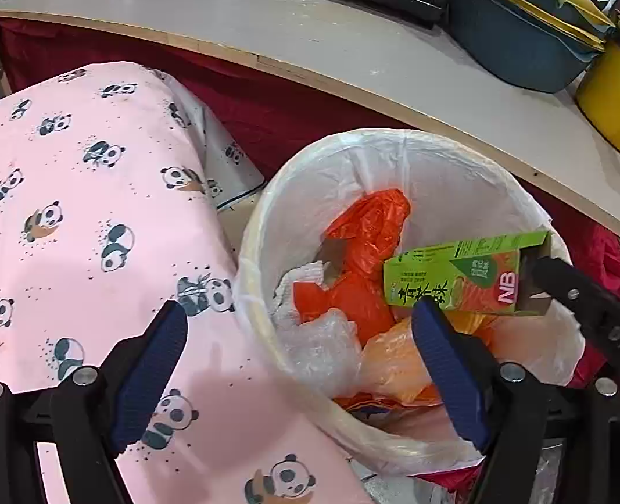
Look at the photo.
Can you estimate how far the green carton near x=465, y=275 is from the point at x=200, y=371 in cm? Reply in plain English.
Straight line: 17.5 cm.

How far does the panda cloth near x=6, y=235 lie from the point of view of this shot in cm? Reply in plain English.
Roughly 19.4 cm.

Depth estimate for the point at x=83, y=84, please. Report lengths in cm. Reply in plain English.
Approximately 28.1 cm.

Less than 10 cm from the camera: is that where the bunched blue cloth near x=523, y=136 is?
I can't see the bunched blue cloth here.

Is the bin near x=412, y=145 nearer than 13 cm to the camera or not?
No.

